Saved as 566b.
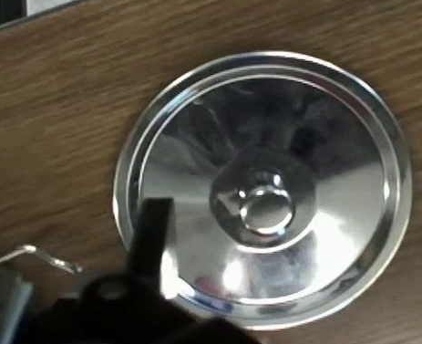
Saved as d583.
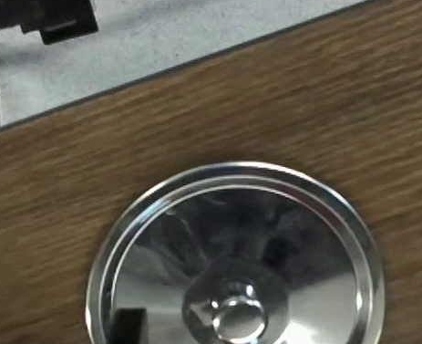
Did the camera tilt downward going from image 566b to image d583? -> no
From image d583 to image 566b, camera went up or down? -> down
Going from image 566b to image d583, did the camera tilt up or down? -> up
